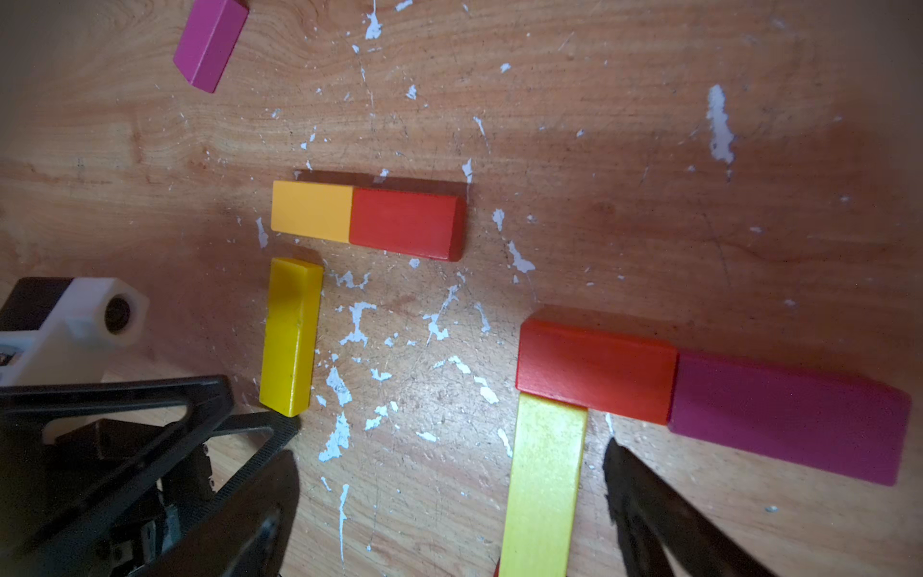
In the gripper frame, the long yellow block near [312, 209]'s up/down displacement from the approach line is 4.0 cm up.
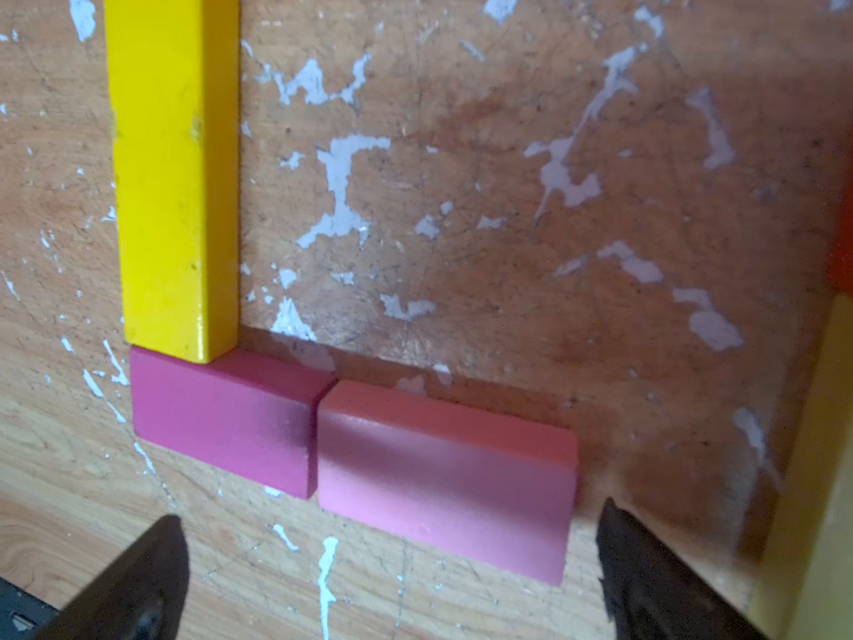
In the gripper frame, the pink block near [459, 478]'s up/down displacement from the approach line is 0.3 cm up.
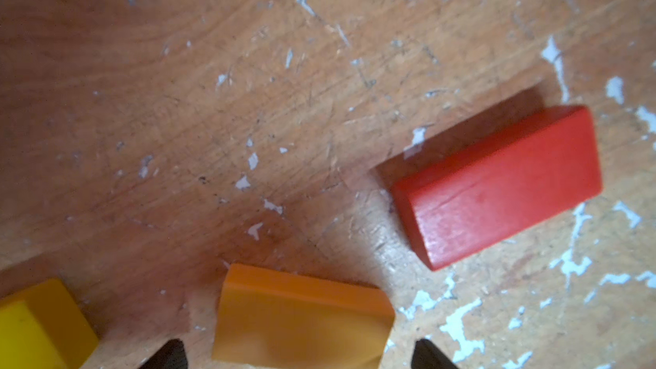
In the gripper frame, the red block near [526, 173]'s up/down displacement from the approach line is 5.8 cm up.
